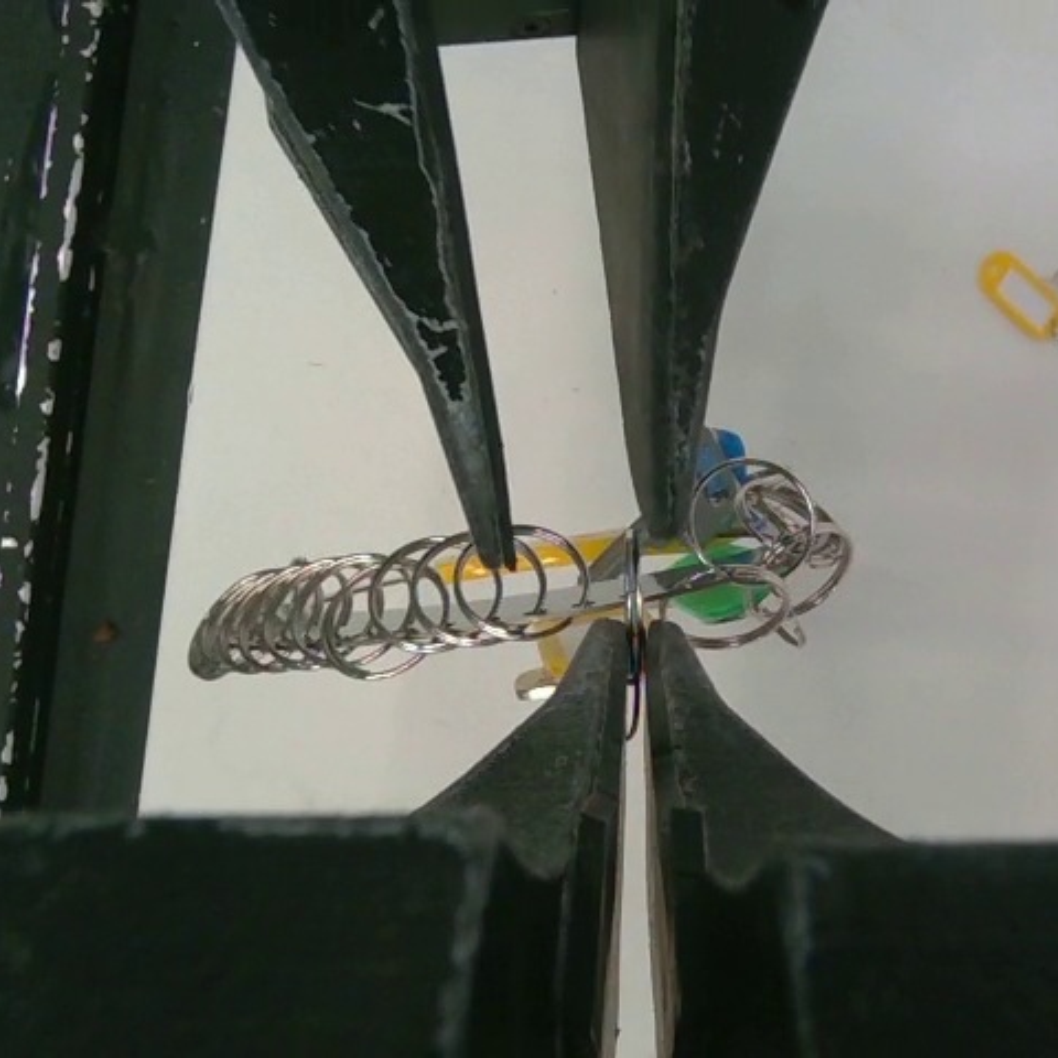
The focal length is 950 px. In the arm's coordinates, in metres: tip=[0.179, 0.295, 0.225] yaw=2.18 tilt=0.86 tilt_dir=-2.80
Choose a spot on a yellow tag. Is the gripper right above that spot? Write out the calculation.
Yellow tag: pixel (1012, 285)
Spot straight below the gripper: (469, 533)
Gap right in the picture ≈ 0.245 m
Gap up in the picture ≈ 0.107 m
Picture right, in the arm's axes = (cos(yaw), sin(yaw)) = (cos(2.18), sin(2.18)) = (-0.572, 0.820)
Picture up, in the arm's axes = (-sin(yaw), cos(yaw)) = (-0.820, -0.572)
Move = gap right × picture right + gap up × picture up = 0.245 × (-0.572, 0.820) + 0.107 × (-0.820, -0.572) = (-0.228, 0.140) m
New position = tip + move = (0.179, 0.295) + (-0.228, 0.140) = (-0.049, 0.435) m
Distance to move = √((-0.228)² + 0.140²) = 0.268 m
Lined up (within 0.02 m)? 0.268 ≥ 0.02, so no
